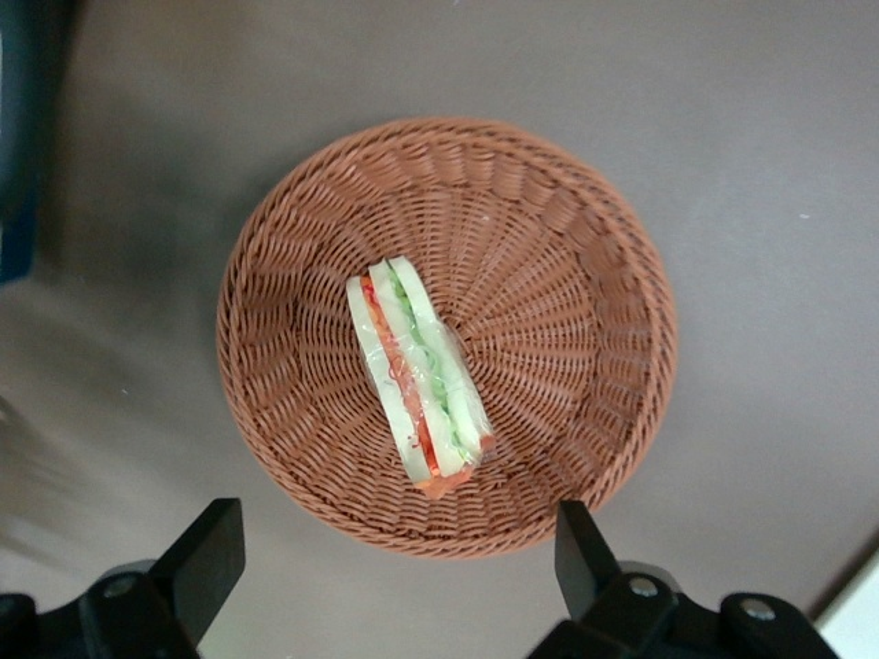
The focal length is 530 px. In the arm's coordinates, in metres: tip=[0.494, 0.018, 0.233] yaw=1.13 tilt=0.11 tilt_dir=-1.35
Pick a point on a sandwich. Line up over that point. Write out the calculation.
Sandwich: at (418, 375)
Going straight down, the gripper lands at: (442, 368)
Gap right in the picture ≈ -0.014 m
Gap up in the picture ≈ -0.004 m
Picture right, in the arm's axes = (cos(yaw), sin(yaw)) = (cos(1.13), sin(1.13)) = (0.427, 0.904)
Picture up, in the arm's axes = (-sin(yaw), cos(yaw)) = (-0.904, 0.427)
Move = gap right * picture right + gap up * picture up = -0.014 * (0.427, 0.904) + (-0.004) * (-0.904, 0.427) = (-0.002, -0.014) m
Target = tip + move = (0.494, 0.018) + (-0.002, -0.014) = (0.492, 0.004) m
Distance to move = sqrt((-0.002)^2 + (-0.014)^2) = 0.014 m
Lined up before the move (within 0.02 m)? 0.014 < 0.02, so yes
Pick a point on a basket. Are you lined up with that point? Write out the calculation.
Basket: at (577, 247)
Going straight down, the gripper lands at: (442, 368)
Gap right in the picture ≈ 0.084 m
Gap up in the picture ≈ 0.064 m
Picture right, in the arm's axes = (cos(yaw), sin(yaw)) = (cos(1.13), sin(1.13)) = (0.427, 0.904)
Picture up, in the arm's axes = (-sin(yaw), cos(yaw)) = (-0.904, 0.427)
Move = gap right * picture right + gap up * picture up = 0.084 * (0.427, 0.904) + 0.064 * (-0.904, 0.427) = (-0.022, 0.103) m
Target = tip + move = (0.494, 0.018) + (-0.022, 0.103) = (0.472, 0.121) m
Distance to move = sqrt((-0.022)^2 + 0.103^2) = 0.105 m
Lined up (within 0.02 m)? 0.105 >= 0.02, so no
